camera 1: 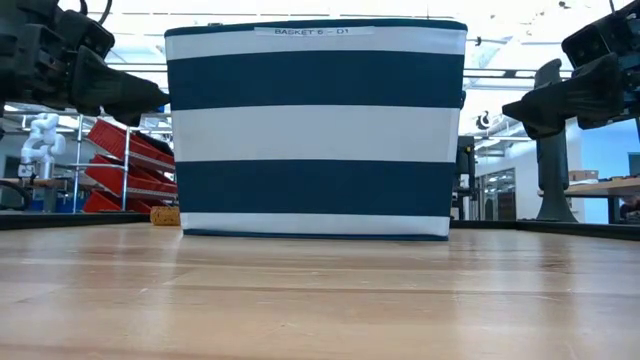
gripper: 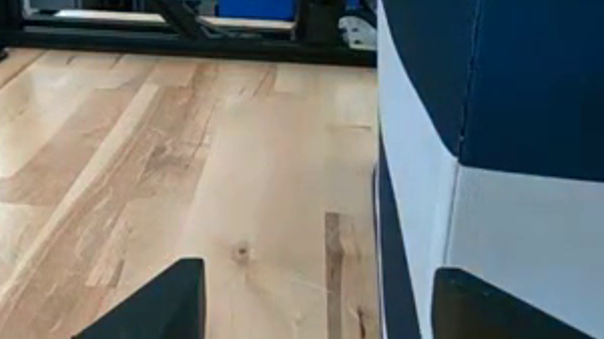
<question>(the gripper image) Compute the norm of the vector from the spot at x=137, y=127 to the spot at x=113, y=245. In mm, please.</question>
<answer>184 millimeters.</answer>
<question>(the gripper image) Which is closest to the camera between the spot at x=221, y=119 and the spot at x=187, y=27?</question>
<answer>The spot at x=221, y=119.</answer>
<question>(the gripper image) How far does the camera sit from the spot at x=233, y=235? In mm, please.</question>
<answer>409 millimeters.</answer>
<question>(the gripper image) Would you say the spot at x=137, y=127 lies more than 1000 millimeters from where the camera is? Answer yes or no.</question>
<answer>No.</answer>
